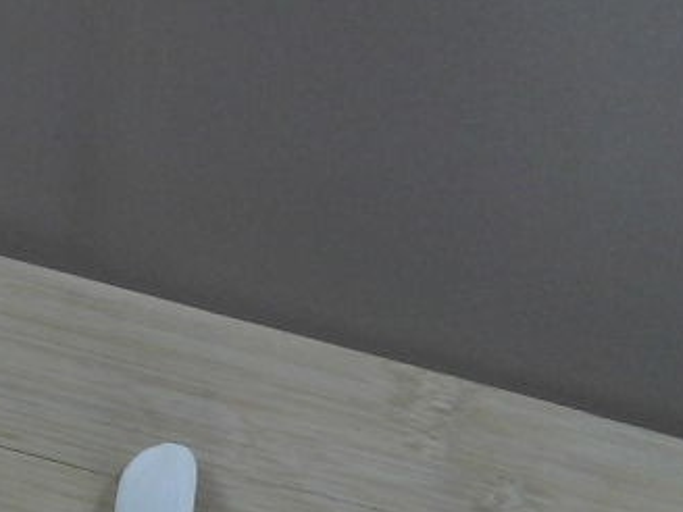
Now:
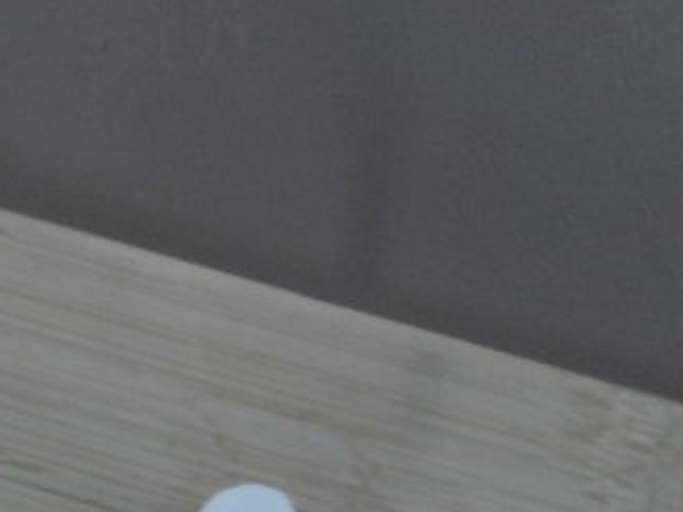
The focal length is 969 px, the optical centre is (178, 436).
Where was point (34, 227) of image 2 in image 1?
[10, 264]
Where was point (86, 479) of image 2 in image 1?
[51, 444]
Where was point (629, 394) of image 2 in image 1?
[432, 374]
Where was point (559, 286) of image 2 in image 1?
[384, 302]
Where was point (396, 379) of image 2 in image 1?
[271, 367]
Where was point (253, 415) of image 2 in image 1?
[170, 395]
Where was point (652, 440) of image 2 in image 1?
[449, 405]
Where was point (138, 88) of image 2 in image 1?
[81, 166]
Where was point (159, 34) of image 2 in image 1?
[95, 128]
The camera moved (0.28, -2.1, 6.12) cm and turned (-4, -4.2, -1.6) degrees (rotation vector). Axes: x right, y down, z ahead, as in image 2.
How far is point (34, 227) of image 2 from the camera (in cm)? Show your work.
Same point in image 1: (10, 264)
Lens distortion: small
Without the rotation = (10, 264) rotated by (4, 4.2, 1.6) degrees = (86, 192)
Shift in x = 86 - 34 = 52 px
Pixels from centre = 86 - 178 = -92 px
Depth = (focal length × move right - pixels from centre × move ahead) / shift = (969 × 0.28 - (-92) × 6.12) / 52 = (271.32 - (-563.04)) / 52 = 834.36 / 52 = 16.0 cm
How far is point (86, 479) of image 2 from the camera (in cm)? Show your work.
Same point in image 1: (51, 444)
Lens distortion: small
Without the rotation = (51, 444) rotated by (4, 4.2, 1.6) degrees = (123, 374)
Shift in y = 374 - 479 = -105 px
Pixels from centre = 374 - 436 = -62 px
Depth = (focal length × move down - pixels from centre × move ahead) / shift = (969 × (-2.1) - (-62) × 6.12) / (-105) = (-2034.9 - (-379.44)) / (-105) = -1655.46 / (-105) = 15.8 cm
